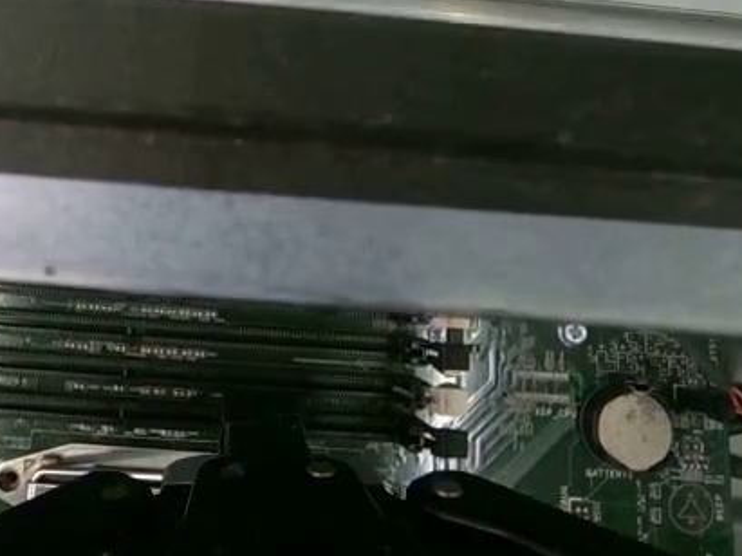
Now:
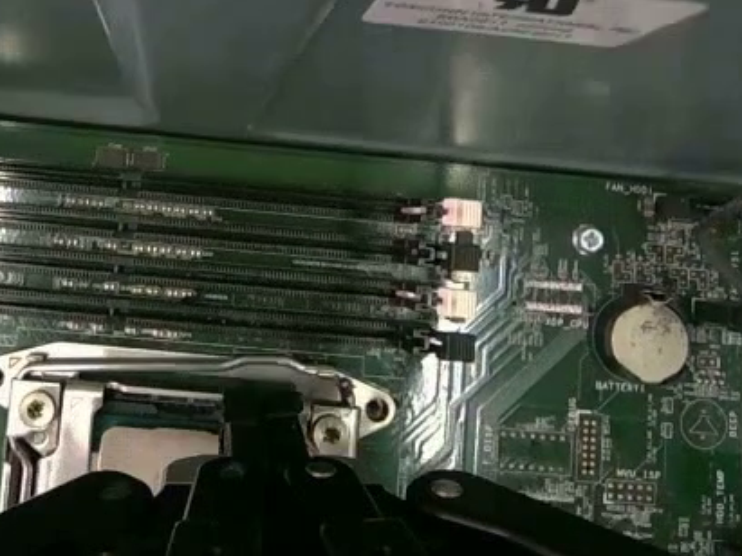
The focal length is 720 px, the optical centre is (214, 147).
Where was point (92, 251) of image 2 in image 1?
[102, 355]
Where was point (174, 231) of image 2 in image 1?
[179, 334]
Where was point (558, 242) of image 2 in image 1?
[544, 335]
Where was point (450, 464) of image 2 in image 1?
hidden
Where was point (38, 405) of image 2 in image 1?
hidden
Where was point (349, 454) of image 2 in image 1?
hidden
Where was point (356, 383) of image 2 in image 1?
hidden
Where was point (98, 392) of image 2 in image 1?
hidden
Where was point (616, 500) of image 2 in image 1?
out of view
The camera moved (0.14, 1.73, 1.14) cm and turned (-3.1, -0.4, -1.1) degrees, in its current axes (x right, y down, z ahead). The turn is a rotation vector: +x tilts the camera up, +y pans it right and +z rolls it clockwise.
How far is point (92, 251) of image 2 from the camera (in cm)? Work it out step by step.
Match in image 1: (102, 355)
Lens distortion: small
Corrected for the turn = (102, 355) rotated by (3.1, 0.4, 1.1) degrees = (105, 311)
Parallax in y = 311 - 251 = 60 px
Pixels from centre = 311 - 147 = 164 px
Depth = (focal length * move down - pixels from centre * move ahead) / parallax = (720 * 1.73 - 164 * 1.14) / 60 = (1245.6 - 186.96) / 60 = 1058.64 / 60 = 17.6 cm
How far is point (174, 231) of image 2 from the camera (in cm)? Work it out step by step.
Match in image 1: (179, 334)
Lens distortion: small
Corrected for the turn = (179, 334) rotated by (3.1, 0.4, 1.1) degrees = (181, 292)
Parallax in y = 292 - 231 = 61 px
Pixels from centre = 292 - 147 = 145 px
Depth = (focal length * move down - pixels from centre * move ahead) / parallax = (720 * 1.73 - 145 * 1.14) / 61 = (1245.6 - 165.3) / 61 = 1080.3 / 61 = 17.7 cm
